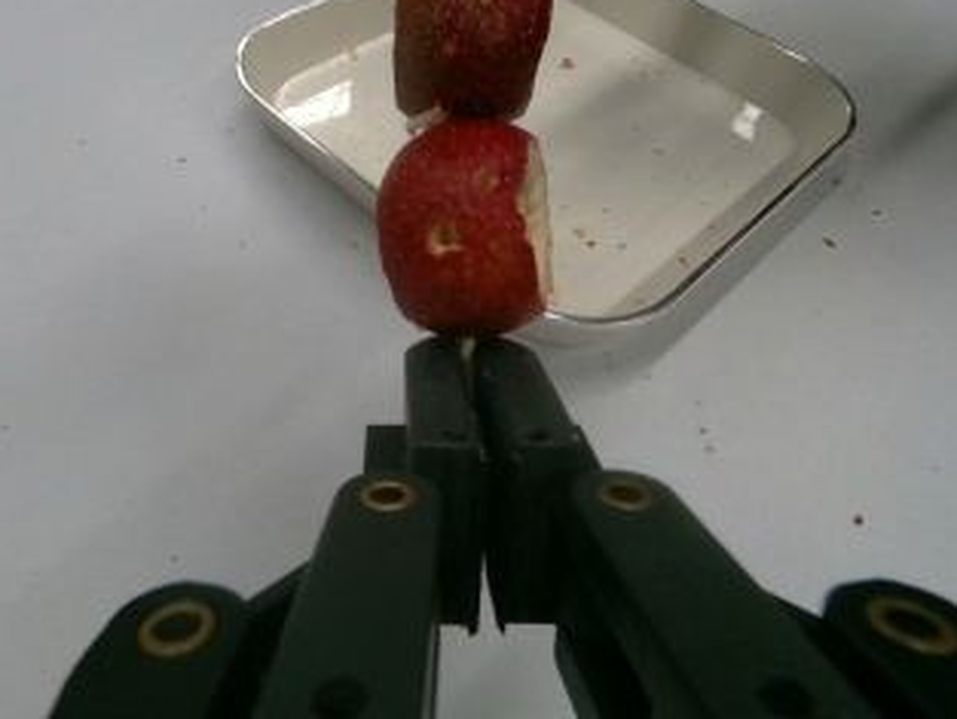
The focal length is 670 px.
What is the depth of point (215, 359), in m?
0.160
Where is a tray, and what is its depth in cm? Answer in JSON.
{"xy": [689, 120], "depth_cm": 21.8}
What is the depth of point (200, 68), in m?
0.224
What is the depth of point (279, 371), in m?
0.159
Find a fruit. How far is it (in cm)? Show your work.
Pixel: (463, 230)
Endpoints: (463, 120), (463, 335)
Apparent span = 335 - 120 = 215 px
Real span ≈ 2.9 cm
Distance = focal length · real span / apparent span = 670 · 2.9 / 215 = 9.0 cm
